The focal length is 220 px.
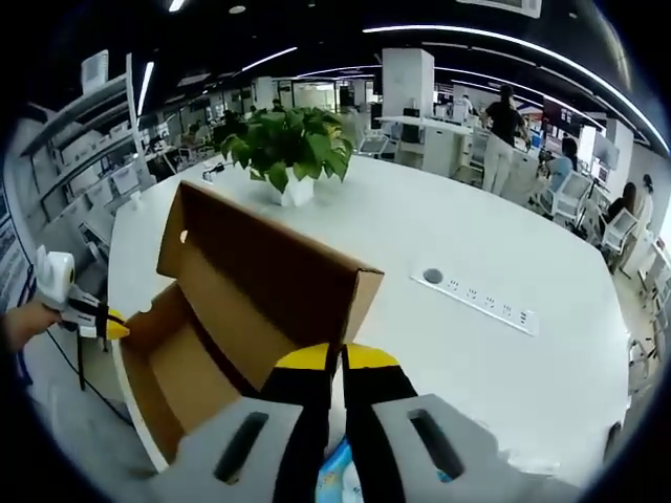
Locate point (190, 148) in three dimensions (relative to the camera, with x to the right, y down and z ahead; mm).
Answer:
(-3548, -2411, 4095)

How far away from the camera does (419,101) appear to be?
398.8 centimetres

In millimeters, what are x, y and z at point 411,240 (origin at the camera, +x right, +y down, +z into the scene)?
(172, -16, 489)

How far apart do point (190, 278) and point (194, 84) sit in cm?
697.9

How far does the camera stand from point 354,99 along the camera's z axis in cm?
515.0

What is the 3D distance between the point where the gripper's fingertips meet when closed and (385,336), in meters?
0.208

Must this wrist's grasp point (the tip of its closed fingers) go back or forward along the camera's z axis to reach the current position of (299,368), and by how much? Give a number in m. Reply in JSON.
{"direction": "back", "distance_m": 0.044}

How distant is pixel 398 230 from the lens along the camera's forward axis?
0.525 metres

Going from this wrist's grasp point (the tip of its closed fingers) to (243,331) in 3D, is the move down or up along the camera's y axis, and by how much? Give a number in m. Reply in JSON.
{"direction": "down", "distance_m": 0.029}

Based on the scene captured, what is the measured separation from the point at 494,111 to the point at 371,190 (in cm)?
217.9

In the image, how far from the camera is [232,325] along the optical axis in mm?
207

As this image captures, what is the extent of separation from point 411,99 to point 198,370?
559.9 cm

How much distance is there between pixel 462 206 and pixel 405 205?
20.0 centimetres

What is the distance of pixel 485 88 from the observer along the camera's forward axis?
363.6 centimetres

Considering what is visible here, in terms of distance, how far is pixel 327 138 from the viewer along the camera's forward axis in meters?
0.496

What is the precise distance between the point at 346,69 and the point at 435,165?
4472mm

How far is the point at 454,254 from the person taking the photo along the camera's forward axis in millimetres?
445

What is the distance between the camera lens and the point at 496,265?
1.331 feet

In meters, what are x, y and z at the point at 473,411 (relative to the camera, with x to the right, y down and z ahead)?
(0.185, 0.222, 0.193)

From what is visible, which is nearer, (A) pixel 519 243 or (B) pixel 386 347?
(B) pixel 386 347

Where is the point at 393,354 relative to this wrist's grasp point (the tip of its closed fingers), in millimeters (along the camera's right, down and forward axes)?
(71, 99, 157)

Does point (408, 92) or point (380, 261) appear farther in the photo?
point (408, 92)

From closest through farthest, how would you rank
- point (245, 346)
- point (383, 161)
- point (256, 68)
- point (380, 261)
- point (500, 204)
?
point (245, 346) → point (380, 261) → point (500, 204) → point (383, 161) → point (256, 68)

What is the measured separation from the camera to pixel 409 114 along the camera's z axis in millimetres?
4199

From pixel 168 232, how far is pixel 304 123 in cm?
40.8

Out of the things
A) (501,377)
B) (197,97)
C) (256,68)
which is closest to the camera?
(501,377)

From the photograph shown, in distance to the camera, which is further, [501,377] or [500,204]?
[500,204]
